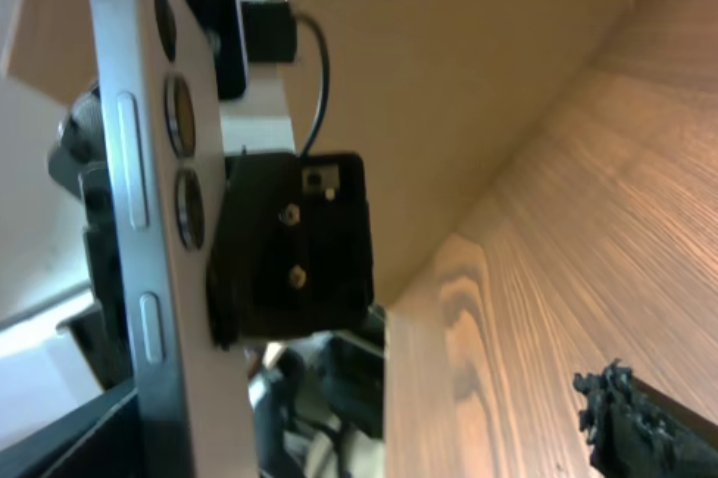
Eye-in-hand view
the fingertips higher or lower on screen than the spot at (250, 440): higher
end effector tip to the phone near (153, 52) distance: 73 mm
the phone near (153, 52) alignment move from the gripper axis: left: 37 mm and up: 63 mm
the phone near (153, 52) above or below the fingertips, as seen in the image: above
